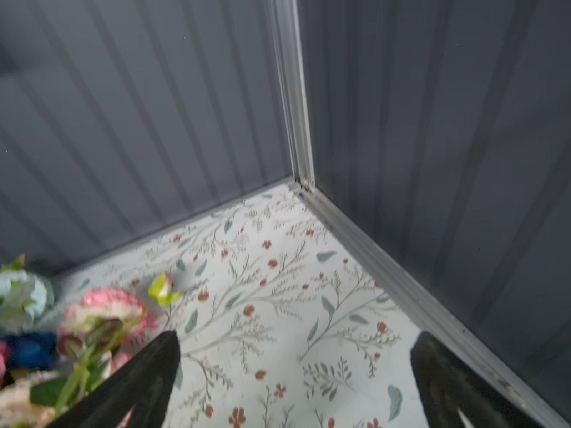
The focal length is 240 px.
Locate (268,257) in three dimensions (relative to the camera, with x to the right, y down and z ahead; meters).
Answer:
(-0.027, 0.064, 0.383)

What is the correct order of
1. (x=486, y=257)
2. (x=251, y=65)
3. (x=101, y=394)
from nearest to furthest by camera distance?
(x=101, y=394)
(x=486, y=257)
(x=251, y=65)

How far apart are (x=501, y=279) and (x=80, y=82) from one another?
1.834 ft

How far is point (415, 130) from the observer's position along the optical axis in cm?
25.3

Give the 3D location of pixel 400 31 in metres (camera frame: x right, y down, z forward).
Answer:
(0.112, -0.166, 0.224)

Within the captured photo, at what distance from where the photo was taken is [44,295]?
362mm

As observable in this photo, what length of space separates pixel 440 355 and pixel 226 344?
0.880 feet

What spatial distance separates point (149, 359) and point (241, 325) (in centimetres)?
24.6

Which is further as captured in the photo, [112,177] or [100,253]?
[100,253]

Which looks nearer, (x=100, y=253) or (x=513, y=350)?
(x=513, y=350)

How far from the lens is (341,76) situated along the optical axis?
1.085ft

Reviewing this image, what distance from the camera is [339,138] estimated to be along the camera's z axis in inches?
15.60

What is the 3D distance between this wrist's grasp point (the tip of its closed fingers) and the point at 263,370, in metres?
0.21

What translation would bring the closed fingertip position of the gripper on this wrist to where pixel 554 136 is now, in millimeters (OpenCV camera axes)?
(179, -97, 57)

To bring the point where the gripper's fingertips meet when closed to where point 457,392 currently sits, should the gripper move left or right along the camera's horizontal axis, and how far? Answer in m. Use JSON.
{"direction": "right", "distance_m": 0.049}

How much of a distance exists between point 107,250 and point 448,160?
57.4 centimetres

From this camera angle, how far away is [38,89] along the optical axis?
33.0 centimetres

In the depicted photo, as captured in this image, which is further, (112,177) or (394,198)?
(112,177)

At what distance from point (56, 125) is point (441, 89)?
0.49 m

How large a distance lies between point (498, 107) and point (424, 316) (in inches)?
8.72

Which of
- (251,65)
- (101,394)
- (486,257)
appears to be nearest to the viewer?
(101,394)

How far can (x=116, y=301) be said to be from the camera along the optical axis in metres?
0.27

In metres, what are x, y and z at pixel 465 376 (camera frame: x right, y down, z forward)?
(0.053, 0.045, 0.069)

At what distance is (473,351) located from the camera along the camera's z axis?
25.6 cm

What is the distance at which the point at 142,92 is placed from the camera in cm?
37.7

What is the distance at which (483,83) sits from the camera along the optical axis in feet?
0.58

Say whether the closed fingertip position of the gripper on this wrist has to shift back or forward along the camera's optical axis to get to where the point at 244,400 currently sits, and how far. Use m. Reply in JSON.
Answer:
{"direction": "forward", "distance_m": 0.155}
